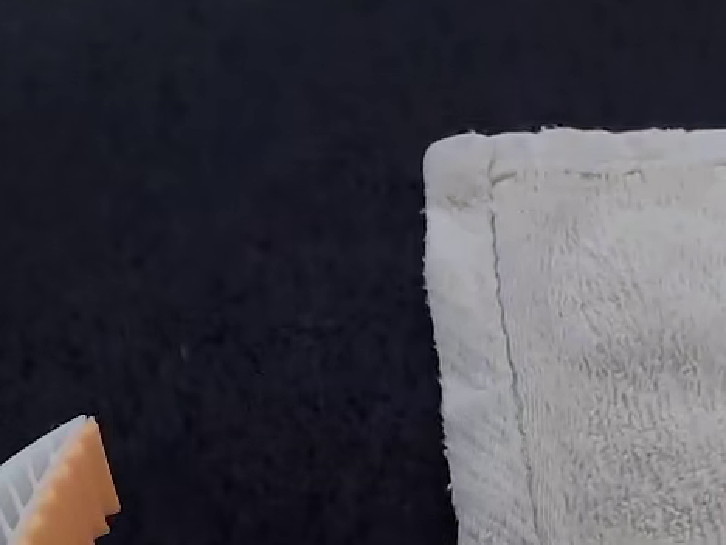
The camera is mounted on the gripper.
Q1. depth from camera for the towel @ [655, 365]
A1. 14.2 cm.

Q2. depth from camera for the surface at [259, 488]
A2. 14.0 cm.

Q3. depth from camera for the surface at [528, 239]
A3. 15.9 cm.

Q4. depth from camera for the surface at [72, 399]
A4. 15.3 cm.

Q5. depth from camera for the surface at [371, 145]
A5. 17.8 cm.

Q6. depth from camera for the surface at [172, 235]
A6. 17.1 cm.

